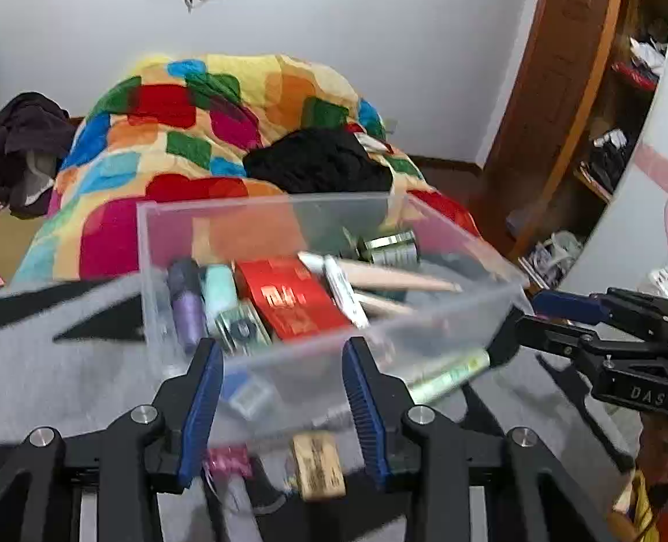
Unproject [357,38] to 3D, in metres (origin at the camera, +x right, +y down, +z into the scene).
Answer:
(0.163, -1.188, 1.546)

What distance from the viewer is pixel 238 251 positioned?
28.9 centimetres

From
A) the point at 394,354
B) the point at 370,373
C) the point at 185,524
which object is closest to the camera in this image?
the point at 370,373

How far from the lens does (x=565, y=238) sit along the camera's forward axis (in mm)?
1445

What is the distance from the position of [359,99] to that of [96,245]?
0.858 metres

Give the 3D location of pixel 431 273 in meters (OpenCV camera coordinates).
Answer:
(0.095, 0.003, 0.336)

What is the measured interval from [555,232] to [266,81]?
1.453 meters

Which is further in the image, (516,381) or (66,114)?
(66,114)

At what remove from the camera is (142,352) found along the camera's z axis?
8.40 inches

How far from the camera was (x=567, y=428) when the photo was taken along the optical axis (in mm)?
239

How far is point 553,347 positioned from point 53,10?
186.9 centimetres

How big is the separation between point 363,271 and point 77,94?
1.694 m

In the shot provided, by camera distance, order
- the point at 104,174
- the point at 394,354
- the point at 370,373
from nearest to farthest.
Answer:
1. the point at 370,373
2. the point at 394,354
3. the point at 104,174

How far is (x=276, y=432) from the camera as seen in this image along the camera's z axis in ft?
0.638

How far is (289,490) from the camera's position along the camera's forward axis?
6.63 inches

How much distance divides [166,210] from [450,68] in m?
2.170

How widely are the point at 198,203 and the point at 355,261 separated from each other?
0.483 feet

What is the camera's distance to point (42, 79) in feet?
3.378

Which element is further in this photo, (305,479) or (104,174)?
(104,174)

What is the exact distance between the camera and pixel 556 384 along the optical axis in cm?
28.1

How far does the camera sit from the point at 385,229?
1.096 feet

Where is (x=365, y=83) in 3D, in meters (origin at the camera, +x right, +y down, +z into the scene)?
(0.201, -1.021, 1.761)

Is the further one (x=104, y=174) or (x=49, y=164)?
(x=49, y=164)
